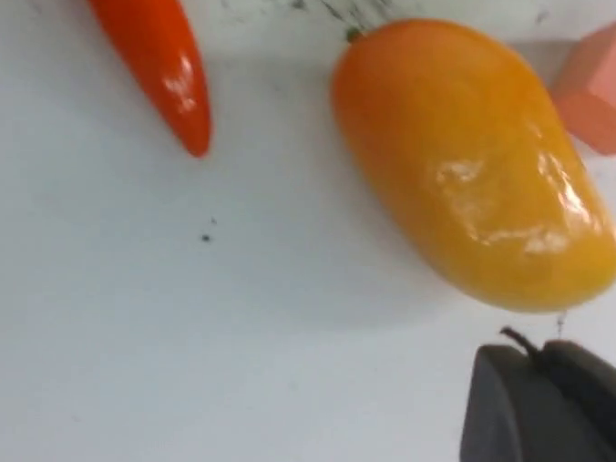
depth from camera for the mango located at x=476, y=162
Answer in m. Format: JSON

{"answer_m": 0.247}

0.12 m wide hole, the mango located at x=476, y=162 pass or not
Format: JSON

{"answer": true}

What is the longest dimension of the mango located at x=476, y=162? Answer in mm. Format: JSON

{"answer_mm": 104}

